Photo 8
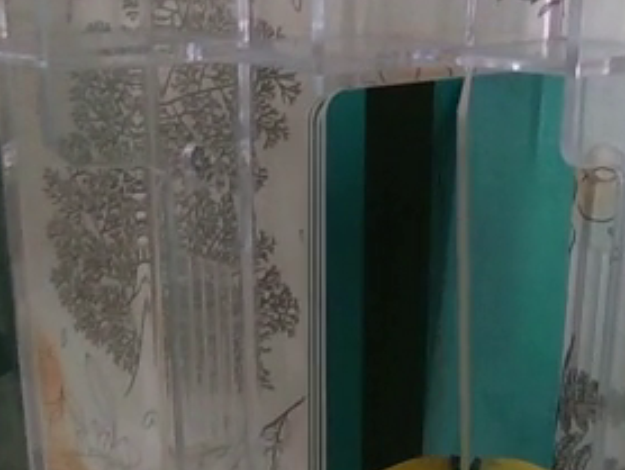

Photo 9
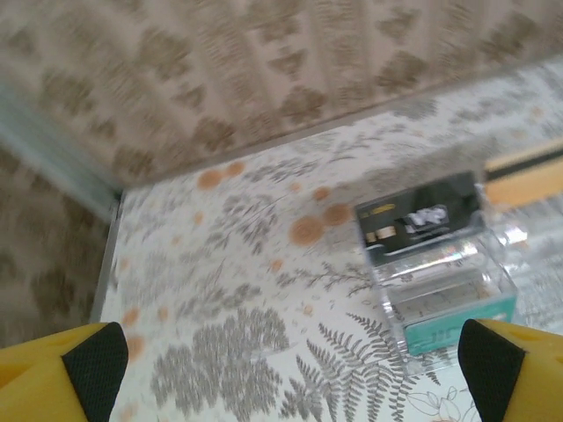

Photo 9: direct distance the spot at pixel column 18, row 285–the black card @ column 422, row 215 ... 18 inches
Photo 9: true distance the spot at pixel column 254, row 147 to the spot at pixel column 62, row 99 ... 10 inches
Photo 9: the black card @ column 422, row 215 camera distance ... 11 inches
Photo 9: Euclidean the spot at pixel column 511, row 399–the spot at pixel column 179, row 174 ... 20 inches
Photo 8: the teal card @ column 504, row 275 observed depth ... 5 inches
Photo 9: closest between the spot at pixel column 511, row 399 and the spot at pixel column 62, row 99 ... the spot at pixel column 511, row 399
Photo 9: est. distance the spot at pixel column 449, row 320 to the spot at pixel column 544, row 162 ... 5 inches
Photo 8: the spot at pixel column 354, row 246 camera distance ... 5 inches
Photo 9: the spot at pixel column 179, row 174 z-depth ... 21 inches
